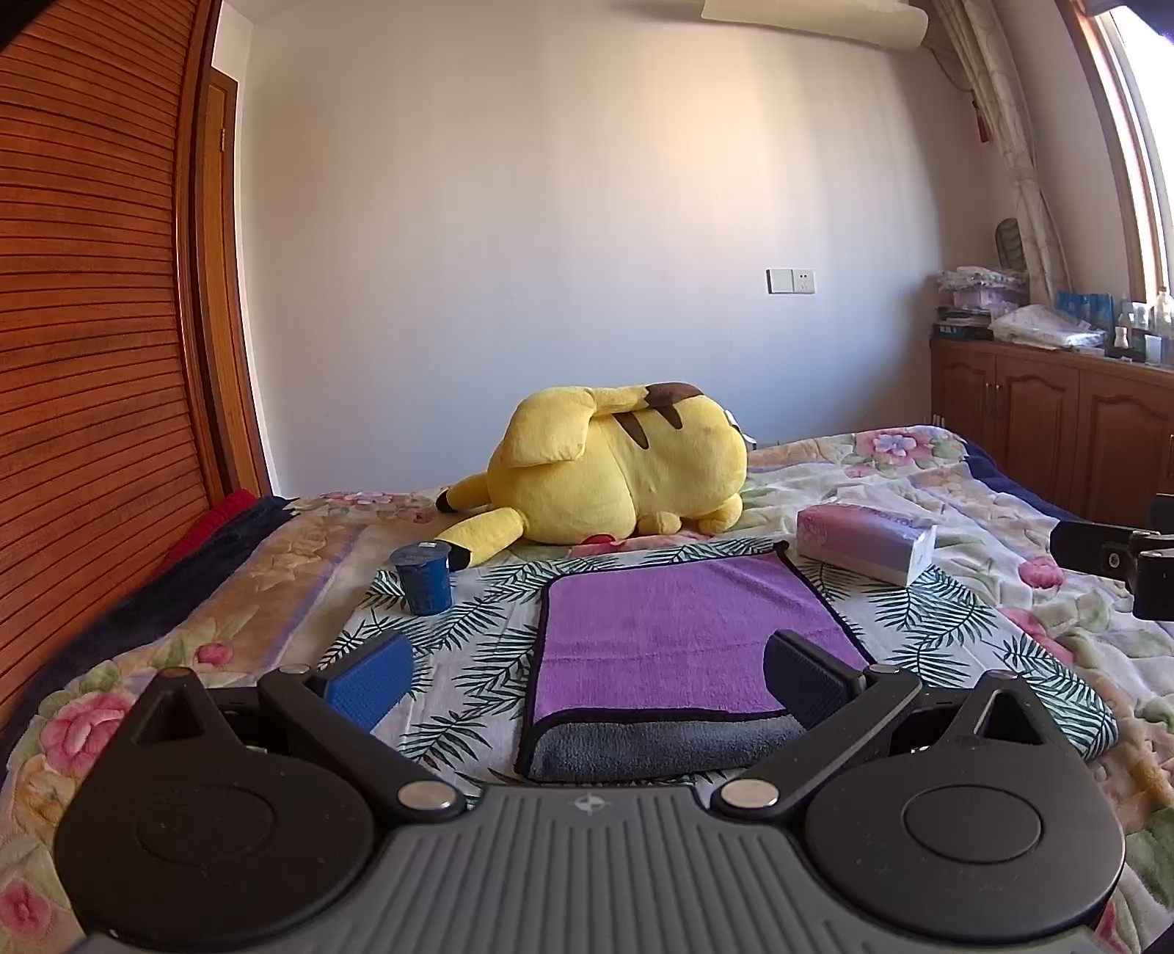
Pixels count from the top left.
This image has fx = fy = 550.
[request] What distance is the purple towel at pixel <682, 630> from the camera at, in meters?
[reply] Estimated at 0.485 m.
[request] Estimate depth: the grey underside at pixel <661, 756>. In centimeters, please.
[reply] I'd estimate 31.7 cm.
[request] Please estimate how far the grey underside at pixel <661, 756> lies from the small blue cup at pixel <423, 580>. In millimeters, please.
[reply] The distance is about 325 mm.
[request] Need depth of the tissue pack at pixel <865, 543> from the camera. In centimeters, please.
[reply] The camera is 53.9 cm from the tissue pack at pixel <865, 543>.
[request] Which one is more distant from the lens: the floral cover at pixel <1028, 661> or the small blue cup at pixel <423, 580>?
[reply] It would be the small blue cup.
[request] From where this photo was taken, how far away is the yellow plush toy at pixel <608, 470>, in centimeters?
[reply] Approximately 74.9 cm.
